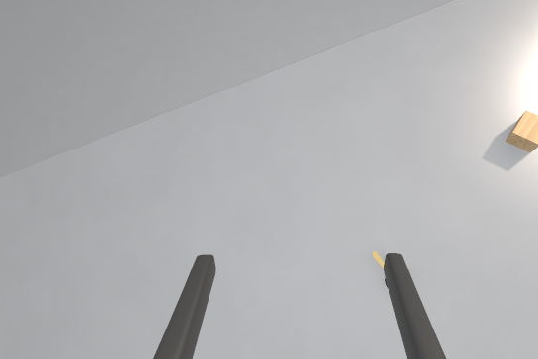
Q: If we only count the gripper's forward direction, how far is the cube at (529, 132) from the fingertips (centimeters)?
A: 20 centimeters
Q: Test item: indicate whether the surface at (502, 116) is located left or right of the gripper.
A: right
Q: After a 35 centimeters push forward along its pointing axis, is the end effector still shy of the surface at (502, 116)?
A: no
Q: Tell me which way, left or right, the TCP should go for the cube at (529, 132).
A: right
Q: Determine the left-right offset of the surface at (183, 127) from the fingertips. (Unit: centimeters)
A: left: 16 centimeters
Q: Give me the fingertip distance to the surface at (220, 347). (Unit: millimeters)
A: 309 millimeters
